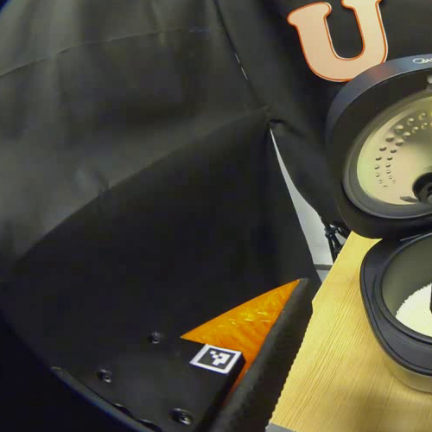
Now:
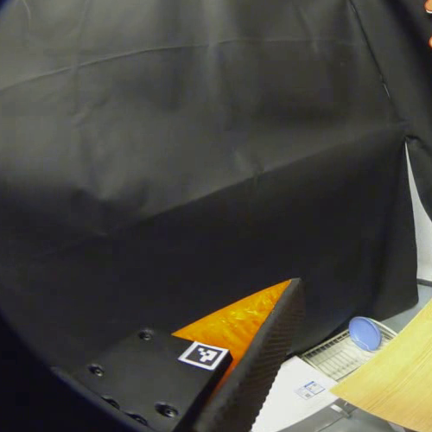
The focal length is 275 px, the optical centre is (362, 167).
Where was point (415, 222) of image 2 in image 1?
[296, 209]
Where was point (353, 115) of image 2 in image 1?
[205, 107]
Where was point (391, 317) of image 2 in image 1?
hidden
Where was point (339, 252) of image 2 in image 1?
[219, 257]
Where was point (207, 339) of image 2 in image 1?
on the gripper
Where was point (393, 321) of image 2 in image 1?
hidden
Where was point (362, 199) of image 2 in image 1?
[228, 196]
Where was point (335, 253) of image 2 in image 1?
[215, 259]
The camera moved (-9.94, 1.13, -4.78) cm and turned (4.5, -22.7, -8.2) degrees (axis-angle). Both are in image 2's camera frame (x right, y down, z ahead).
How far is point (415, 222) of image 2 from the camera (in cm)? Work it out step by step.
Match in image 1: (296, 209)
Lens distortion: too large to triangulate
Depth by eye ≈ 128.3 cm
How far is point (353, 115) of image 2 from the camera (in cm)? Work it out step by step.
Match in image 1: (205, 107)
Lens distortion: too large to triangulate
Depth by eye ≈ 90.4 cm
